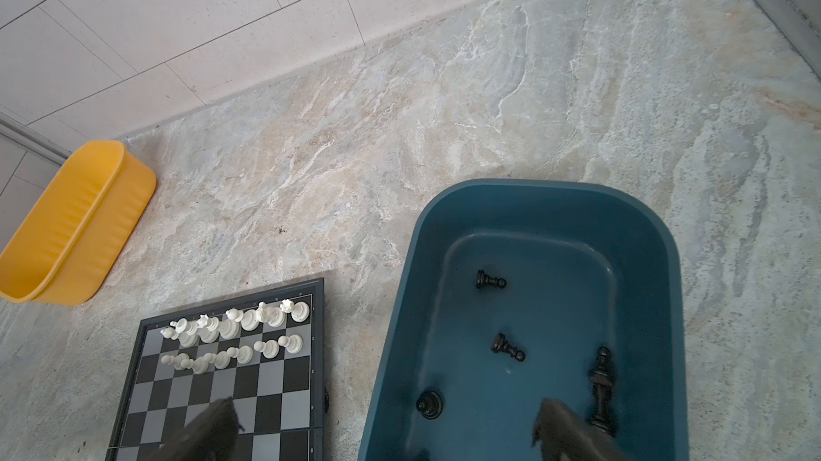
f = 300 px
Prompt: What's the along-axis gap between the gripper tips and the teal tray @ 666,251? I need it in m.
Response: Roughly 0.098 m ahead of the tips.

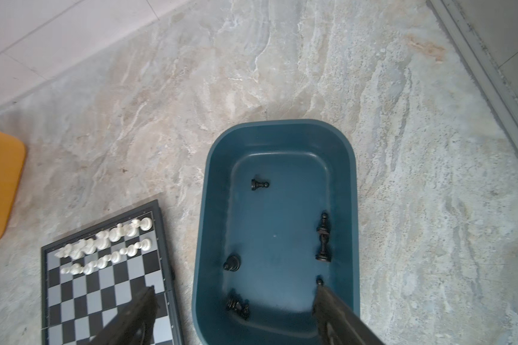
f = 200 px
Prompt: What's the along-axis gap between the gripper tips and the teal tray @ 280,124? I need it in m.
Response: Roughly 0.176 m ahead of the tips.

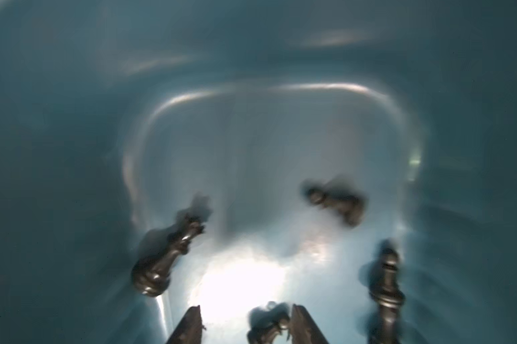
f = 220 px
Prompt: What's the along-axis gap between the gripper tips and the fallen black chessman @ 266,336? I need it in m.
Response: Roughly 0.017 m ahead of the tips.

